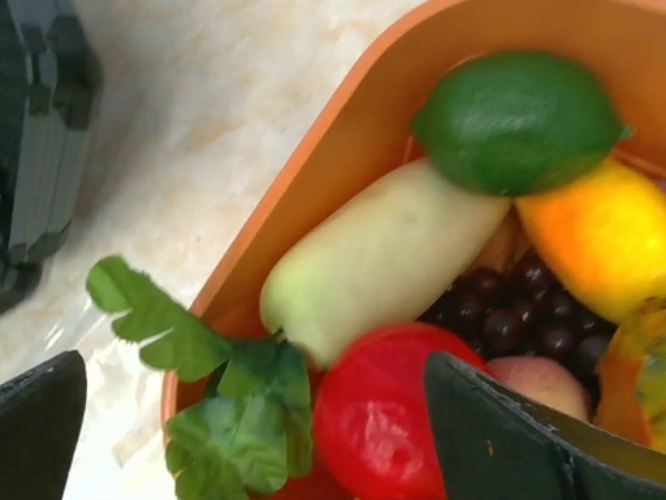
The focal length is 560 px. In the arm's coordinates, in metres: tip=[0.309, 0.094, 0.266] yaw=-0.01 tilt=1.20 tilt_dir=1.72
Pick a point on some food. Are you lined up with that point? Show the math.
Food: at (515, 125)
Going straight down, the gripper lands at: (337, 391)
Offset right in the image: about 0.079 m
Offset up in the image: about 0.112 m
Image right, in the arm's axes = (cos(yaw), sin(yaw)) = (cos(-0.01), sin(-0.01)) = (1.000, -0.010)
Image up, in the arm's axes = (-sin(yaw), cos(yaw)) = (0.010, 1.000)
Move = offset right * image right + offset up * image up = 0.079 * (1.000, -0.010) + 0.112 * (0.010, 1.000) = (0.080, 0.111) m
New position = tip + move = (0.309, 0.094) + (0.080, 0.111) = (0.389, 0.205) m
Distance to move = sqrt(0.080^2 + 0.111^2) = 0.137 m
Lined up (within 0.02 m)? 0.137 >= 0.02, so no
